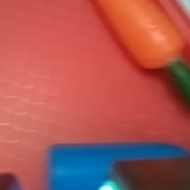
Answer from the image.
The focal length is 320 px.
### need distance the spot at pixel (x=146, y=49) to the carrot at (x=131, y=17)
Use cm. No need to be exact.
Roughly 2cm.

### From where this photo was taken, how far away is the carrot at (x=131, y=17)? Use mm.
Roughly 187mm.

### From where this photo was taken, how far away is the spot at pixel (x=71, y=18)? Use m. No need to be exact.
Roughly 0.19m.

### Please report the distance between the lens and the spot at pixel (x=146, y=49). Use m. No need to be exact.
Roughly 0.18m.

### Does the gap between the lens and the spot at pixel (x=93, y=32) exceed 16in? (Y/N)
N.

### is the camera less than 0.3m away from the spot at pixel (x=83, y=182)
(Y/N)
Y.

